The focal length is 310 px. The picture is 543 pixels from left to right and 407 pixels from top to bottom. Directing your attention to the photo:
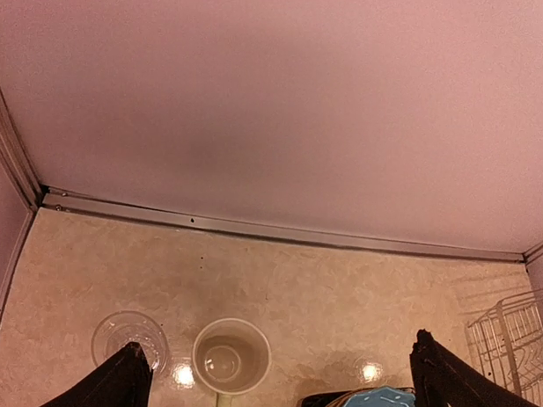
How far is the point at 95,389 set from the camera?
0.206 ft

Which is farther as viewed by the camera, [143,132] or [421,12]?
[143,132]

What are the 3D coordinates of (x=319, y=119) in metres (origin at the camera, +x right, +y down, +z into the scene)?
(0.055, -0.098, 0.350)

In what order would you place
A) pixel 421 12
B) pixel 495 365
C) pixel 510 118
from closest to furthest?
pixel 421 12 → pixel 510 118 → pixel 495 365

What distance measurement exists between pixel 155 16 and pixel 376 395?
492 mm

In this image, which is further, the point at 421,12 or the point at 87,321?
the point at 87,321

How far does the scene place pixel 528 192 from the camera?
450mm

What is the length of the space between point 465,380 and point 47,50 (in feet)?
1.368

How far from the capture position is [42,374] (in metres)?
0.285

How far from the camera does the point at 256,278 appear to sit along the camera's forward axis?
0.452m

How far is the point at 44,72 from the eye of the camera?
274 millimetres

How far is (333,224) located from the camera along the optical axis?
1.744 ft

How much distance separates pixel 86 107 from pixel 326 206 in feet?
1.224

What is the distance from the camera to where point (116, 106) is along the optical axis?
32.7 centimetres

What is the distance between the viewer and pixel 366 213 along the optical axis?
0.502 m

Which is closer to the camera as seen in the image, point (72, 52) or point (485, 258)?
point (72, 52)

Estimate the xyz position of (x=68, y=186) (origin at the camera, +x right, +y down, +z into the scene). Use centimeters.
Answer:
(-34.5, -2.9, 45.1)

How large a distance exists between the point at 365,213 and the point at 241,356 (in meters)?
0.299

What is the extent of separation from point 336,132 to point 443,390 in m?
0.328

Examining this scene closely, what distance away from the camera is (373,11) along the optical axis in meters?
0.241

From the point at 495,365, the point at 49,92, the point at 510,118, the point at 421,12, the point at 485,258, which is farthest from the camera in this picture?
the point at 485,258

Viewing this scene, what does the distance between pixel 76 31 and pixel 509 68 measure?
48.1 centimetres

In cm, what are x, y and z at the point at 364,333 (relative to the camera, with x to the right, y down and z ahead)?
(14.4, 20.2, 43.9)
